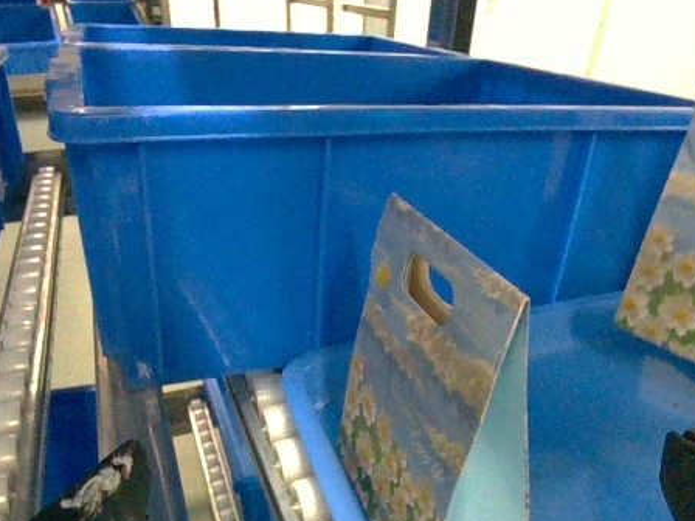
**From where the camera sits, does pixel (509, 386) lie nearer than pixel (199, 149)? Write 1 for yes and 0 for no.**
1

**dist pixel (103, 332) to pixel (522, 309)?**
~26.5 centimetres.

**Please tell me whether pixel (176, 134) or pixel (522, 309) is farther from the camera.**
Pixel (176, 134).

**Tell me the distance from the viewpoint to pixel (520, 413).**
~23.0 centimetres.

**Straight-line distance, pixel (199, 149) to pixel (520, 413)?**
~21.1 centimetres.

